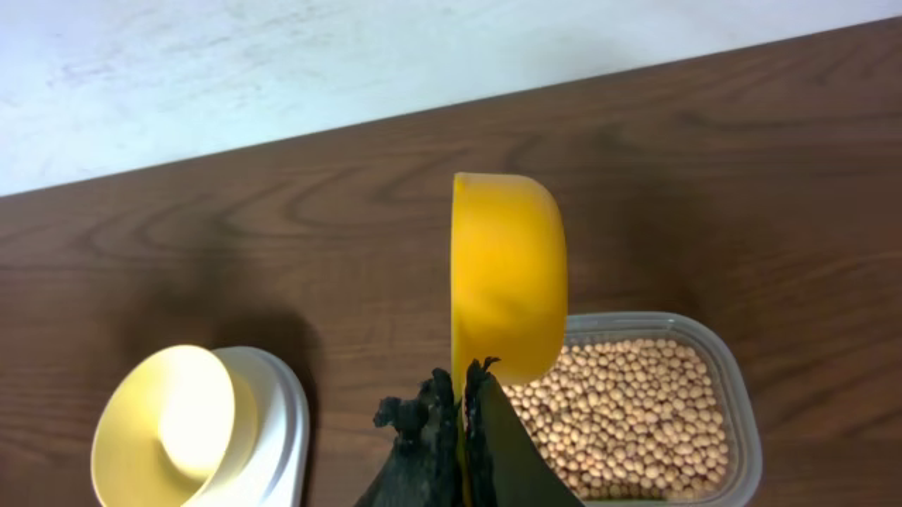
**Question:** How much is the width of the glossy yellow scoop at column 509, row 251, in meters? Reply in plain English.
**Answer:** Just about 0.03 m.

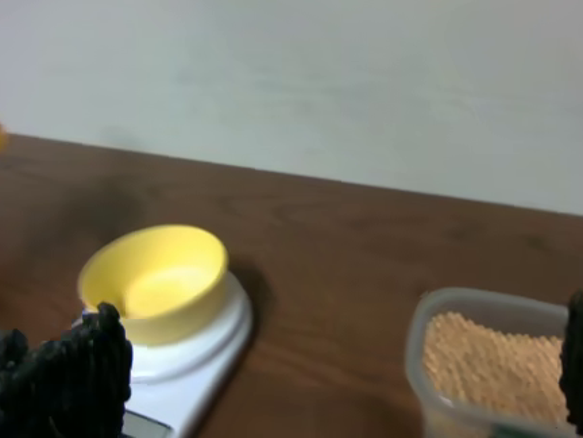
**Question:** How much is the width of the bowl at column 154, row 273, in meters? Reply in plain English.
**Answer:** Just about 0.12 m.

